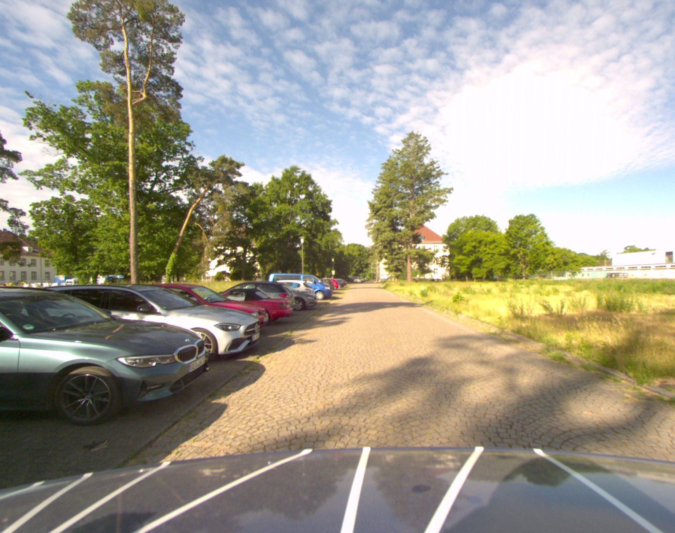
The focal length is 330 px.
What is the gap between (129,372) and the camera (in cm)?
379

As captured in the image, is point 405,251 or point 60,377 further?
point 405,251

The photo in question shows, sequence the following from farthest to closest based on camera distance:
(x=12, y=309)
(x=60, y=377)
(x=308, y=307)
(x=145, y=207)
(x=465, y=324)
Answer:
(x=145, y=207) → (x=308, y=307) → (x=465, y=324) → (x=12, y=309) → (x=60, y=377)

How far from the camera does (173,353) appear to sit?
4.46 meters

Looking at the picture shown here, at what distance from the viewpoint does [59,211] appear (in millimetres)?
65333

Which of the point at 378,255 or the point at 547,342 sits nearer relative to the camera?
the point at 547,342

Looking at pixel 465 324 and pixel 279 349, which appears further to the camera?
pixel 465 324

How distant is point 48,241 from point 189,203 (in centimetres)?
3003

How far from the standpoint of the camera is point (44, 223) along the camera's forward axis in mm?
67538

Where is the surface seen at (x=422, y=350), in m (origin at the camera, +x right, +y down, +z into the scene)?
(1.95, 1.87, 7.23)

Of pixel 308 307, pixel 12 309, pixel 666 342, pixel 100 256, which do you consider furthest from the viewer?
pixel 100 256

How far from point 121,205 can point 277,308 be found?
135 ft

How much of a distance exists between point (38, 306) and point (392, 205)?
63.4 meters

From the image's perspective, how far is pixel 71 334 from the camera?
15.5ft

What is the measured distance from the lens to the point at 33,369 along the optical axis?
3.77 meters

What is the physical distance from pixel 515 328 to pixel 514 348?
1868 mm

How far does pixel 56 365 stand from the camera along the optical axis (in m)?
3.77

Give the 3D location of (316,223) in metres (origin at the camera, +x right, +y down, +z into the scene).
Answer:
(-3.90, -9.26, 73.19)

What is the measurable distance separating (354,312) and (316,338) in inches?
249

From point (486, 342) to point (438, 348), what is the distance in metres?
1.64

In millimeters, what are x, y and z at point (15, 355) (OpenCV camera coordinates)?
(-3381, 952, 3850)

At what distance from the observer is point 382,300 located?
22.6m

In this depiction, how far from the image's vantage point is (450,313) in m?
14.2
